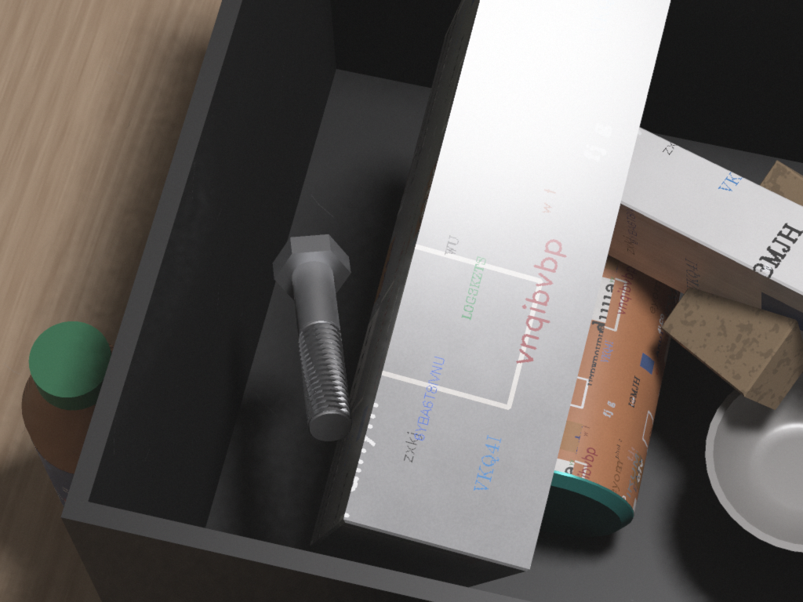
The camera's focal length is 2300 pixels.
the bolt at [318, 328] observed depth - 82.8 centimetres
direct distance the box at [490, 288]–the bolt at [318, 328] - 11.5 centimetres
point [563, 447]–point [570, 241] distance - 17.5 centimetres
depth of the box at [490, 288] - 73.0 centimetres
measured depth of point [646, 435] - 91.9 centimetres
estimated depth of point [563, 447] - 89.3 centimetres
